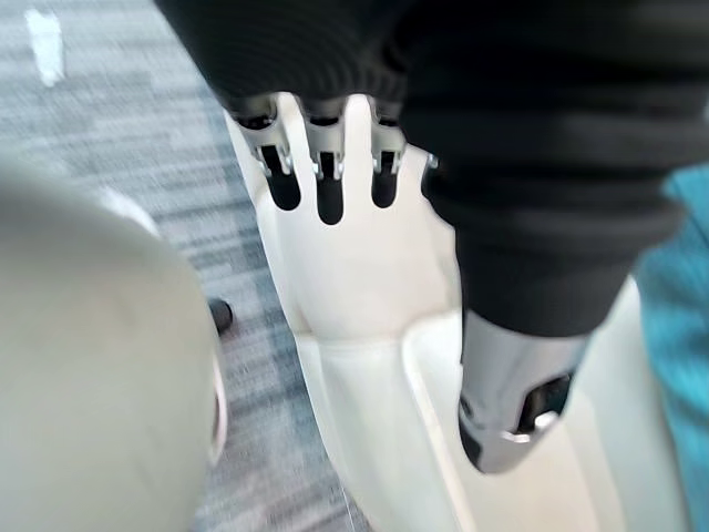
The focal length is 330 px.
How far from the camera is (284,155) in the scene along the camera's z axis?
14.3 cm

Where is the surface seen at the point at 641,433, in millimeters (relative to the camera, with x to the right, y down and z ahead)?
(164, 94, 194)

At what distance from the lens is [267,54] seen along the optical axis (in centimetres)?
6.3

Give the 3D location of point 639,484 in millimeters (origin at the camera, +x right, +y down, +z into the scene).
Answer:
(159, 121, 189)

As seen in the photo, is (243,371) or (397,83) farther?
(243,371)

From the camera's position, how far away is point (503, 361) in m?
0.067

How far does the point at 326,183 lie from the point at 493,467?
0.141 metres

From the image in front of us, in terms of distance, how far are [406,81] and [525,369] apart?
60 millimetres

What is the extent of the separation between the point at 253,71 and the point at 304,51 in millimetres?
14

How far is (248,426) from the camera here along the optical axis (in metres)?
0.539

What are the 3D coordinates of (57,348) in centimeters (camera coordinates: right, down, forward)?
(-7.6, 1.8, 8.3)

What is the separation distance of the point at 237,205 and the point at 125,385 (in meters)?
0.562

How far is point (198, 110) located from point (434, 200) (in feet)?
2.307

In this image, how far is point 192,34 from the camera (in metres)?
0.062

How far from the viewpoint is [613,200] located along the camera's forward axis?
0.049 meters

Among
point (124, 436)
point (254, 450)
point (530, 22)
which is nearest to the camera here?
point (530, 22)

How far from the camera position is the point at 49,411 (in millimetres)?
76

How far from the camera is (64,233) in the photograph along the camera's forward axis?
133 millimetres

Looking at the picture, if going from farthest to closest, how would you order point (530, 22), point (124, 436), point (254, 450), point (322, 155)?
point (254, 450)
point (322, 155)
point (124, 436)
point (530, 22)

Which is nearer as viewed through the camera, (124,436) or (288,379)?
(124,436)

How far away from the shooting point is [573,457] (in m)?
0.200

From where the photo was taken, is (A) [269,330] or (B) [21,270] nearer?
(B) [21,270]

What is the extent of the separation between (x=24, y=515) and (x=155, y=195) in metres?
0.600
